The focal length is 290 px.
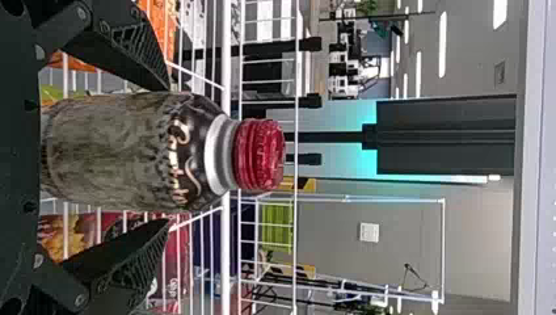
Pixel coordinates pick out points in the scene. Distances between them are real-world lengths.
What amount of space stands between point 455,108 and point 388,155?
0.338 metres

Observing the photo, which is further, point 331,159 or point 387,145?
point 331,159

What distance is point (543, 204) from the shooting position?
29.1cm

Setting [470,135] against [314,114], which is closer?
[470,135]

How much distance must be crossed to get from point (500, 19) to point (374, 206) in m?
3.044

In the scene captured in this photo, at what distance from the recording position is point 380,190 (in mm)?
1874

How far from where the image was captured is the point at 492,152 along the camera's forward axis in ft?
3.684

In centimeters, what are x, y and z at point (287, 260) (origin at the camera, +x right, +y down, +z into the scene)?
(7.0, 75.4, 205.3)

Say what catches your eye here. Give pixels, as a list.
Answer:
- red-capped bottle (138, 151)

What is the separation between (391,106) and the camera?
127.1 cm

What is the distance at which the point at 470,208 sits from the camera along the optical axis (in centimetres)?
174.4

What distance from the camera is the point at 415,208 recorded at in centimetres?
181.8

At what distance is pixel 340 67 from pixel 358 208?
715.5cm

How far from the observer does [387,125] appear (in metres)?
1.194

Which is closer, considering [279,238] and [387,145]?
[387,145]

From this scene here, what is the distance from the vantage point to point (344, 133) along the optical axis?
3.962ft

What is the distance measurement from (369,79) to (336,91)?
0.993 m

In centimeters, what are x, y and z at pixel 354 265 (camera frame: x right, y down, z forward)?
(51.9, 74.3, 192.1)
